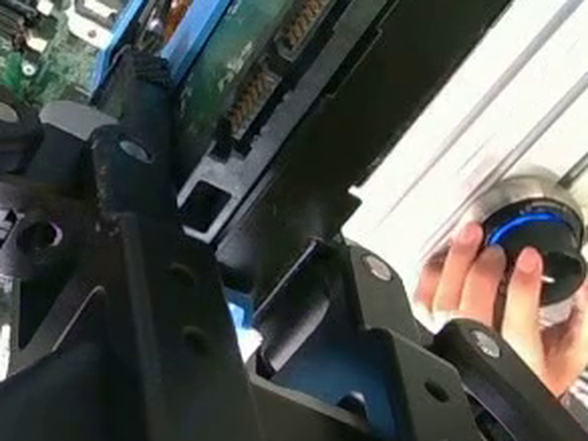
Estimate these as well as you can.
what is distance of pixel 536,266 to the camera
47.4 cm
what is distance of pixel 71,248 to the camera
10.6 cm
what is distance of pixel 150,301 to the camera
8.2 cm
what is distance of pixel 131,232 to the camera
9.2 cm
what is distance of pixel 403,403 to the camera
9.3 cm
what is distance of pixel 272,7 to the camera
12.5 cm
